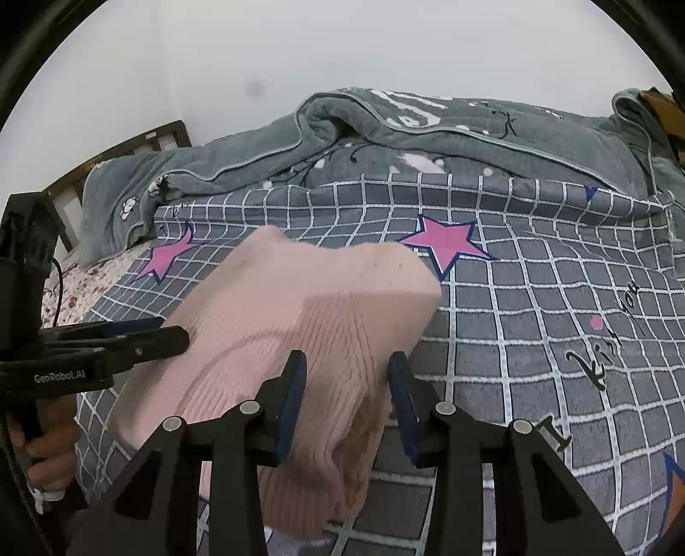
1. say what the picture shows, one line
A wrist-camera view of black grippers around a crumpled pink knit on a bed.
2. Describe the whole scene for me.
A pink ribbed knit item, likely a garment, is bunched up on a bed with a grey checked cover that has pink stars on it. Black gripper jaws reach in from the bottom, and another black gripper with a hand near it is at the left. A grey-green blanket lies across the back of the bed against a pale wall.
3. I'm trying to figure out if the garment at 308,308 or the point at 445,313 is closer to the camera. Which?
garment at 308,308
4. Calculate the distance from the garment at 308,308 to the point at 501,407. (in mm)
146
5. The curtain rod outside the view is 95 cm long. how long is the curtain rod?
95 cm
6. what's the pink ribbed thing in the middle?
It's a knit item, probably a sweater or similar garment.
